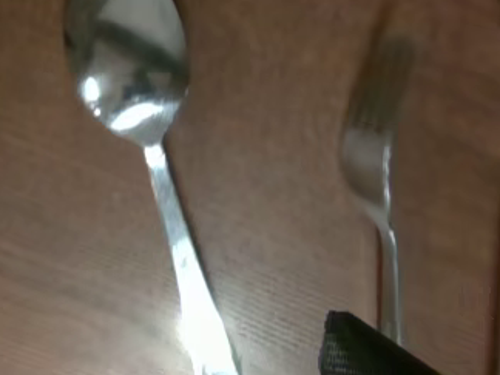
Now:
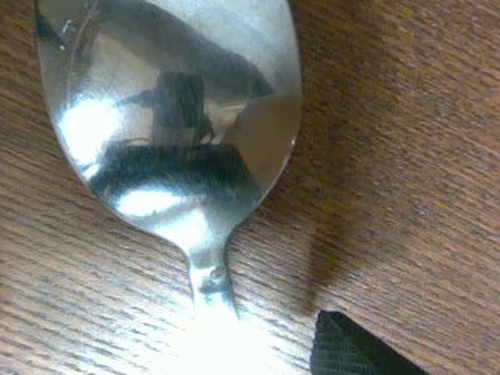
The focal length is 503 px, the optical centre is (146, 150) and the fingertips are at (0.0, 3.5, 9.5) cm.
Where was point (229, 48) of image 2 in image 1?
[153, 50]
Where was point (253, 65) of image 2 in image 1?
[165, 57]
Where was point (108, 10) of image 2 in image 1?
[99, 28]
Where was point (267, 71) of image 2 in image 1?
[172, 59]
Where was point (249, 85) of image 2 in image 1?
[164, 66]
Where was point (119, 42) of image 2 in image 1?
[105, 44]
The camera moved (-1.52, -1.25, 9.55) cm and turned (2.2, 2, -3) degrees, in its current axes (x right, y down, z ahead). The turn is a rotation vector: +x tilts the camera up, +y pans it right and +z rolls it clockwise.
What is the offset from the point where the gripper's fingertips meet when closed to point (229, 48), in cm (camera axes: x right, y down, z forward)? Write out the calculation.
In image 1: (153, 50)
Lens distortion: small
Without the rotation = (153, 50) rotated by (-2.2, -2, 3) degrees = (140, 70)
Disparity in x = 140 - 229 = -89 px
Pixels from centre = 140 - 146 = -6 px
Depth = (focal length * move right - pixels from centre * move ahead) / disparity = (503 * (-1.52) - (-6) * 9.55) / (-89) = (-764.56 - (-57.3)) / (-89) = -707.26 / (-89) = 7.9 cm
Right of the camera = (x - centre x) * depth / focal length = (229 - 146) * 7.9 / 503 = 1.3 cm
Down from the camera = (y - centre y) * depth / focal length = (48 - 150) * 7.9 / 503 = -1.6 cm
From the fingertips = (right, down, depth) - fingertips = (1.3, -1.6, 7.9) - (0.0, 3.5, 9.5) = (1.3, -5.1, -1.6) cm
Between the fingers? no
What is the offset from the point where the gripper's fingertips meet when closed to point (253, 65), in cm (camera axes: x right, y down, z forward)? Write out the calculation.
In image 1: (165, 57)
Lens distortion: small
Without the rotation = (165, 57) rotated by (-2.2, -2, 3) degrees = (152, 78)
Disparity in x = 152 - 253 = -101 px
Pixels from centre = 152 - 146 = 6 px
Depth = (focal length * move right - pixels from centre * move ahead) / disparity = (503 * (-1.52) - 6 * 9.55) / (-101) = (-764.56 - 57.3) / (-101) = -821.86 / (-101) = 8.1 cm
Right of the camera = (x - centre x) * depth / focal length = (253 - 146) * 8.1 / 503 = 1.7 cm
Down from the camera = (y - centre y) * depth / focal length = (65 - 150) * 8.1 / 503 = -1.4 cm
From the fingertips = (right, down, depth) - fingertips = (1.7, -1.4, 8.1) - (0.0, 3.5, 9.5) = (1.7, -4.9, -1.4) cm
Between the fingers? no
